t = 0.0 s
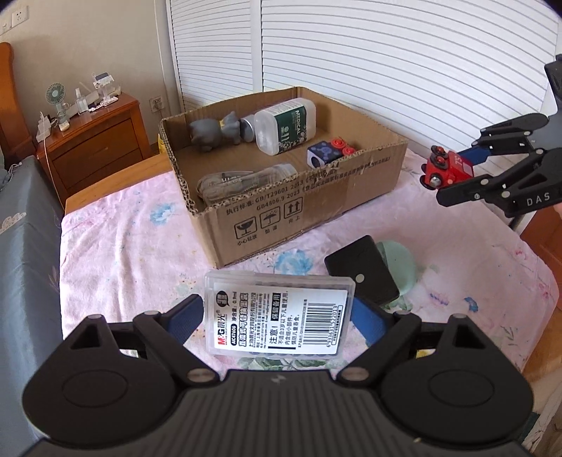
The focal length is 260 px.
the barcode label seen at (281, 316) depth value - 14.2 cm
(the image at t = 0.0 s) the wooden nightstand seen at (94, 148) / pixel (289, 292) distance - 106.7 cm
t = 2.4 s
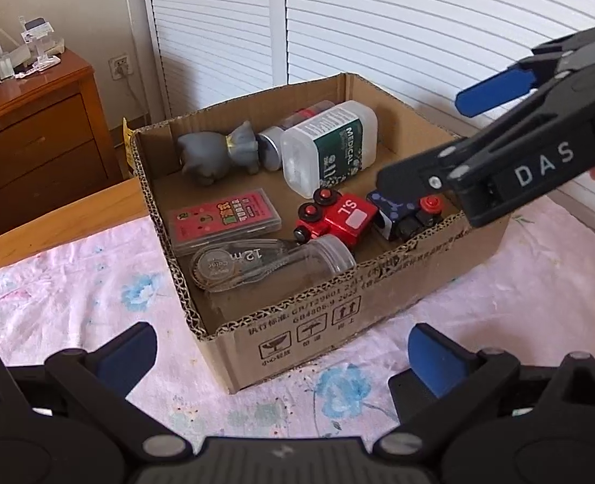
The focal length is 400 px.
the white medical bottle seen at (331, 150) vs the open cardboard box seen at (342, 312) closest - the open cardboard box
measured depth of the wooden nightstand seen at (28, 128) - 83.3 cm
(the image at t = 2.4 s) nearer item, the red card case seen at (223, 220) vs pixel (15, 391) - pixel (15, 391)
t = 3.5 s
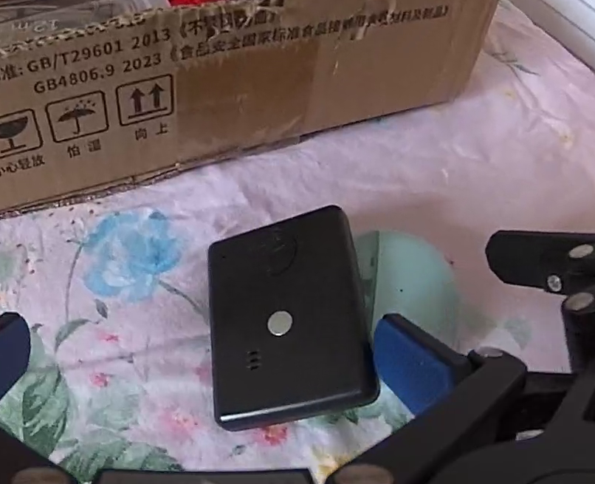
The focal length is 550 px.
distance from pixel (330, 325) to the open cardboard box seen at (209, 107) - 9.1 cm
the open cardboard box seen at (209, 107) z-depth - 19.5 cm
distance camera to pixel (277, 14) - 17.4 cm
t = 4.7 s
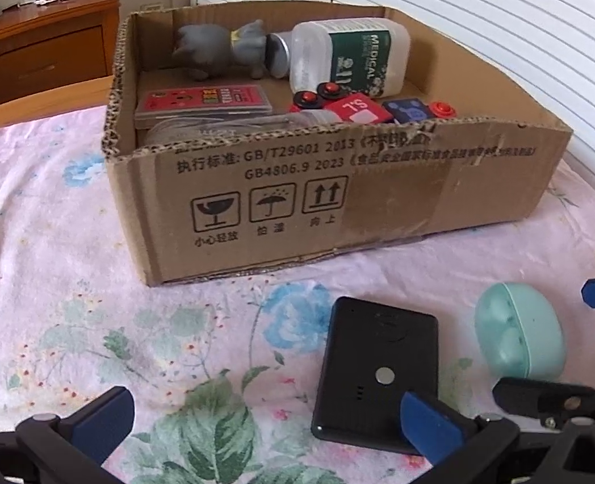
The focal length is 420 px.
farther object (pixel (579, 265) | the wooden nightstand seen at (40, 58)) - the wooden nightstand seen at (40, 58)
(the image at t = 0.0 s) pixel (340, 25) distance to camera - 44.4 cm
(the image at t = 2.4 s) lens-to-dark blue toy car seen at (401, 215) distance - 30.2 cm
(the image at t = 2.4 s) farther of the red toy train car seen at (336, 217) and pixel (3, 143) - pixel (3, 143)
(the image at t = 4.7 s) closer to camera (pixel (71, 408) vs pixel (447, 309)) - pixel (71, 408)
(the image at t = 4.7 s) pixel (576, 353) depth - 19.5 cm
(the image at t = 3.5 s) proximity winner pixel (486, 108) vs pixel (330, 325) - pixel (330, 325)
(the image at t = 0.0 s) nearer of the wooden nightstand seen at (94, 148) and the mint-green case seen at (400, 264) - the mint-green case
